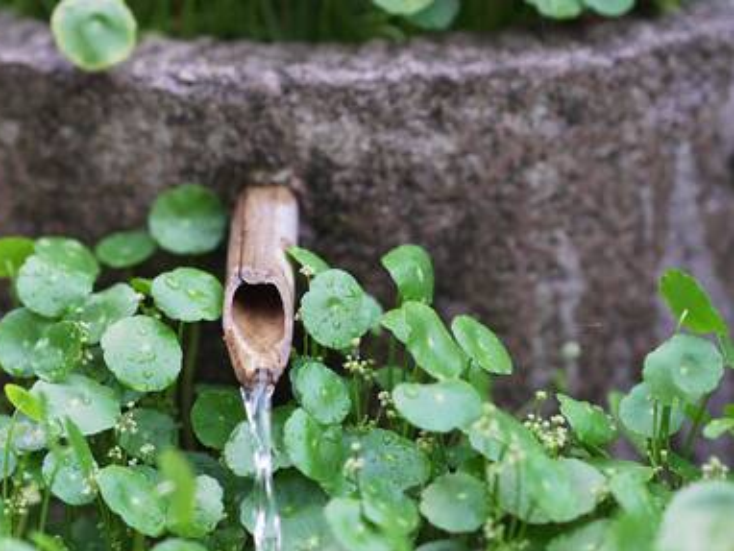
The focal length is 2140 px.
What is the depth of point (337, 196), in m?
1.188
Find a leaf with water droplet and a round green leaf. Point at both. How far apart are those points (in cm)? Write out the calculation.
Leaf with water droplet: at (79, 402), depth ≈ 99.4 cm
Round green leaf: at (298, 525), depth ≈ 96.5 cm
Offset across the image ≈ 11.4 cm
Depth offset = 99.4 - 96.5 = 2.9 cm
Straight-line distance = √(offset across the image² + depth offset²) = √(11.4² + 2.9²) = 11.8 cm
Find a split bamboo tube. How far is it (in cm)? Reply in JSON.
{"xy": [260, 285], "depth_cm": 105.5}
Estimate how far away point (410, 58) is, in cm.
117.8
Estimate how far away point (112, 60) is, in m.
1.156
